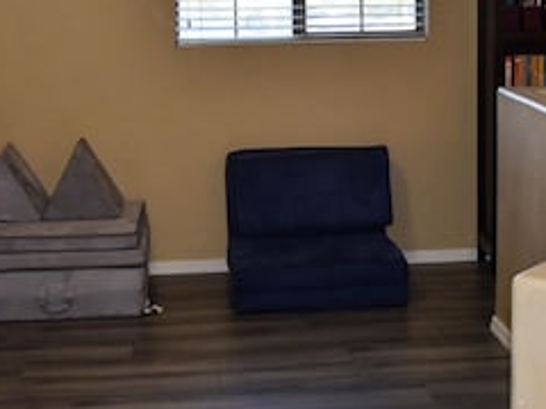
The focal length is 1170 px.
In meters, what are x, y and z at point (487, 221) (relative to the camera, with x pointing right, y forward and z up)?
(1.02, 5.57, -0.08)

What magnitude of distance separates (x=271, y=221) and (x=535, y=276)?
3.56 meters

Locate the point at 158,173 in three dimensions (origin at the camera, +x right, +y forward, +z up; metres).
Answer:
(-0.54, 5.54, 0.15)

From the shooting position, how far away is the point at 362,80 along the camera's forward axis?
218 inches

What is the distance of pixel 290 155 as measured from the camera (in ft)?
17.9

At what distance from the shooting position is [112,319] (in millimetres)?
4977

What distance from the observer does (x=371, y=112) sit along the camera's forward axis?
18.3ft

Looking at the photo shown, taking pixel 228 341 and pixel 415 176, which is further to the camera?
pixel 415 176

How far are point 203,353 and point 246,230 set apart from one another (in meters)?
0.98

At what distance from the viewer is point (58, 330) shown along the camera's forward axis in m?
4.86

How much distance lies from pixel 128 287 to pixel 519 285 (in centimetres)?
328

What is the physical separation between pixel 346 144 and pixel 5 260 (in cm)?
169

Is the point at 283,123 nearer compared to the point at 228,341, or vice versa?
the point at 228,341

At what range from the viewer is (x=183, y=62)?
5.45 metres

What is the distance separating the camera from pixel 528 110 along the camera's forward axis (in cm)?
412

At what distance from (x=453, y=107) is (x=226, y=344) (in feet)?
5.74

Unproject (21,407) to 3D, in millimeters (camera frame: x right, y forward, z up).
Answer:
(-855, 4071, -689)

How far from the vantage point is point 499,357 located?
440 cm

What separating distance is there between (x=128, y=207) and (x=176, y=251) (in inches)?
16.2

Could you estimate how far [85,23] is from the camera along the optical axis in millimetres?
5374

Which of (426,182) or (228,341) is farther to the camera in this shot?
(426,182)
